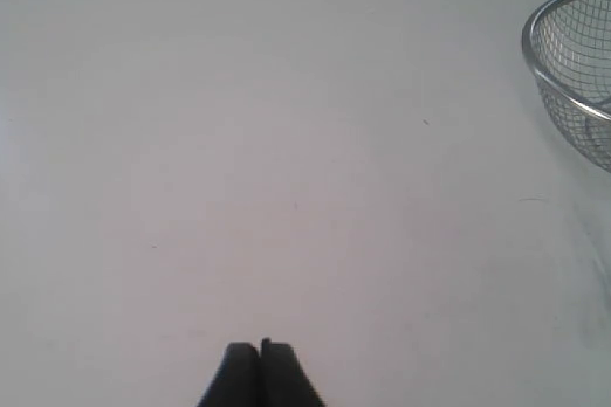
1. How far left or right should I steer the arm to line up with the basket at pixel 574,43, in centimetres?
Maybe 22.1 centimetres to the right.
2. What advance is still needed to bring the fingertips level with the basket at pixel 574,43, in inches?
Around 12.6 inches forward.
